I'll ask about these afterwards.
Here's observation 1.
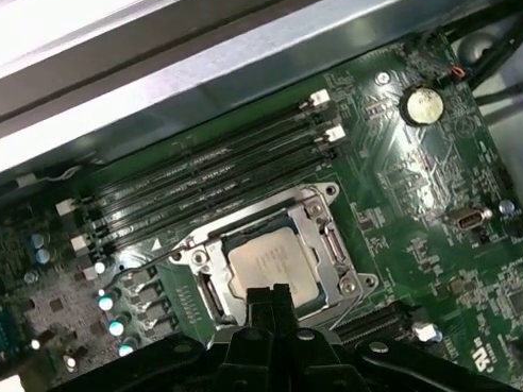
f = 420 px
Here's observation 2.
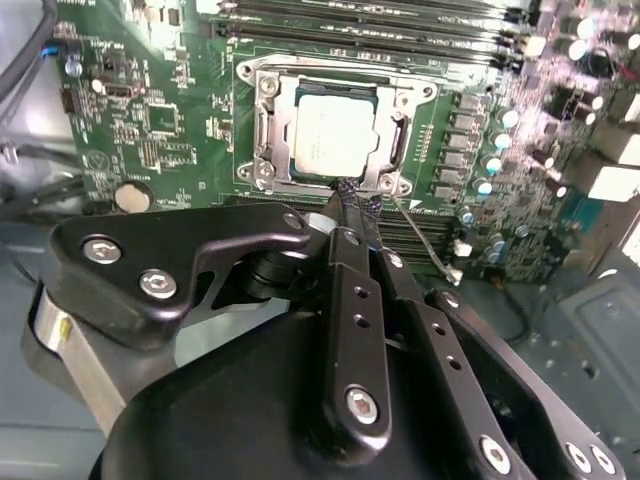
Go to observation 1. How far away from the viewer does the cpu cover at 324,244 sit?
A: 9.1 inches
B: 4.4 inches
A: 9.1 inches
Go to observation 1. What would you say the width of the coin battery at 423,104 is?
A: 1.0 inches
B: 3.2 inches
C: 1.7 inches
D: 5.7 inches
A: 1.0 inches
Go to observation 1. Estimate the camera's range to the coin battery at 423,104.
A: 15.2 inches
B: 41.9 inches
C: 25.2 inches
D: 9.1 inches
D: 9.1 inches
